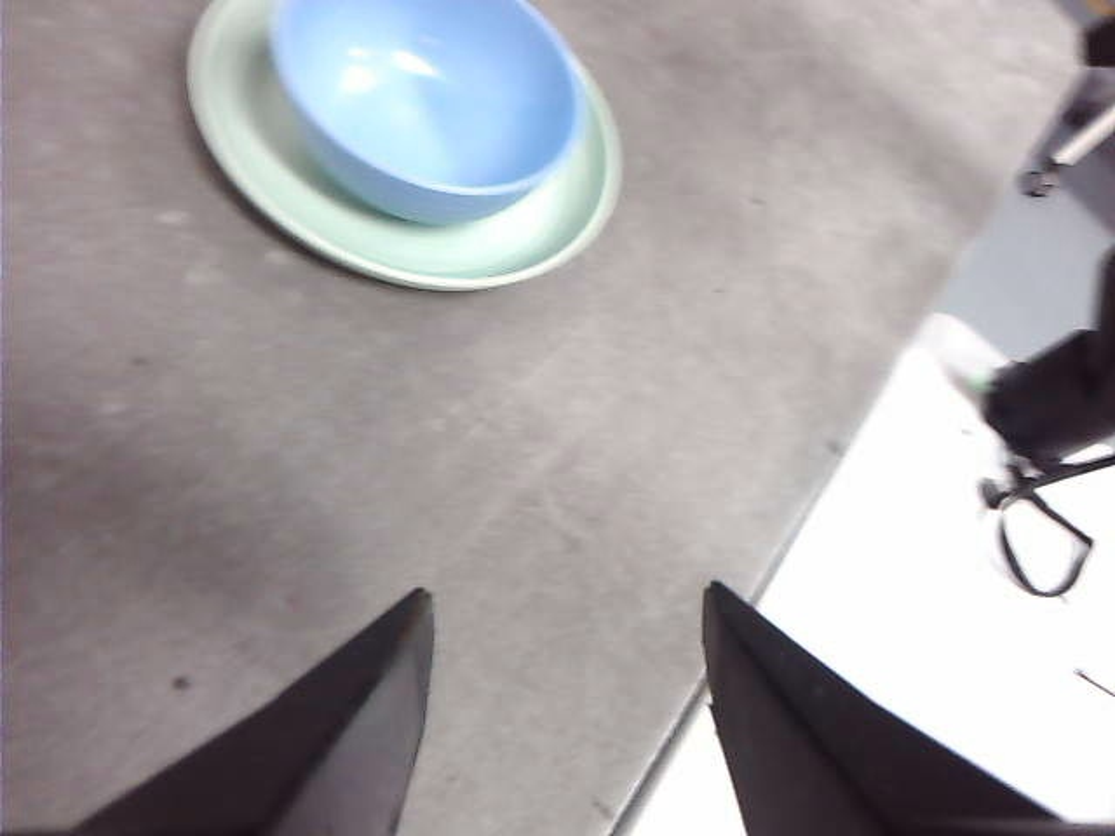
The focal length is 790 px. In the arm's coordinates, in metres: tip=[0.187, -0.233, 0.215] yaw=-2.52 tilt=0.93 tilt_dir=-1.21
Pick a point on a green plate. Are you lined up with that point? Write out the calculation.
Green plate: pixel (523, 237)
Going straight down, the gripper lands at: (401, 763)
Error right in the picture: about 0.034 m
Error up in the picture: about 0.243 m
Picture right, in the arm's axes = (cos(yaw), sin(yaw)) = (cos(-2.52), sin(-2.52)) = (-0.813, -0.582)
Picture up, in the arm's axes = (-sin(yaw), cos(yaw)) = (0.582, -0.813)
Move = error right * picture right + error up * picture up = 0.034 * (-0.813, -0.582) + 0.243 * (0.582, -0.813) = (0.114, -0.217) m
Target = tip + move = (0.187, -0.233) + (0.114, -0.217) = (0.301, -0.450) m
Distance to move = sqrt(0.114^2 + (-0.217)^2) = 0.245 m
Lined up (within 0.02 m)? 0.245 >= 0.02, so no
